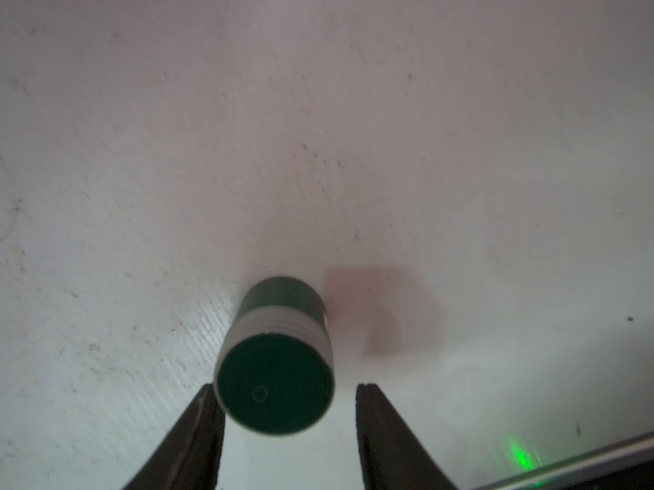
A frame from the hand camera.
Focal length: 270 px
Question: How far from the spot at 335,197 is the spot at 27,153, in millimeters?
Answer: 104 millimeters

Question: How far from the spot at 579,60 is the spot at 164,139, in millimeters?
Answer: 127 millimeters

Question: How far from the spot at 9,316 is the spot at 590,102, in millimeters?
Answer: 217 millimeters

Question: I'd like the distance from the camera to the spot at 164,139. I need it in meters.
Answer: 0.084 meters

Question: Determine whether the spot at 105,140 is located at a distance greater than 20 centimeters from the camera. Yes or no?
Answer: no

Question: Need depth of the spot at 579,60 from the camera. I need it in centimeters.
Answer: 9.0 centimeters

